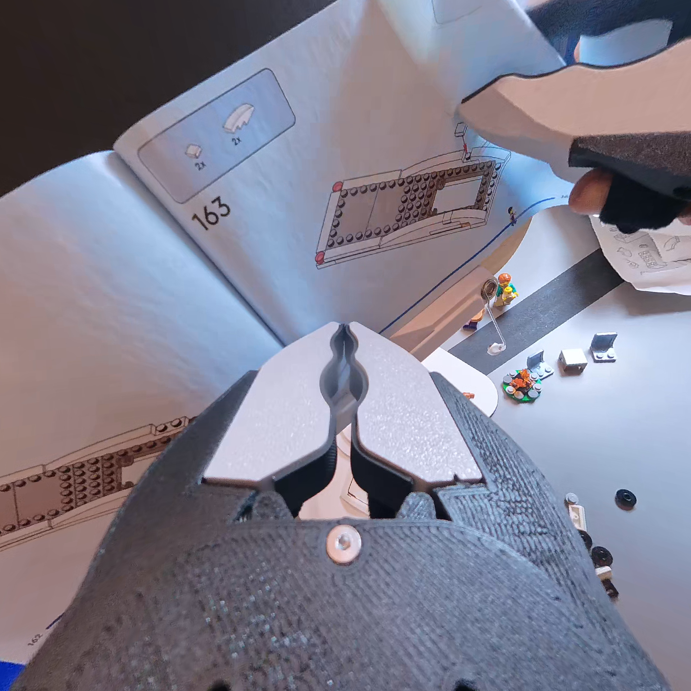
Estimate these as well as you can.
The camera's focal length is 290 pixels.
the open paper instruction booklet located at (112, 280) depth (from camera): 99 mm
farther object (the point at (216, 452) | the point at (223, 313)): the point at (223, 313)
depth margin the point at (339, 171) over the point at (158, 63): 29 mm
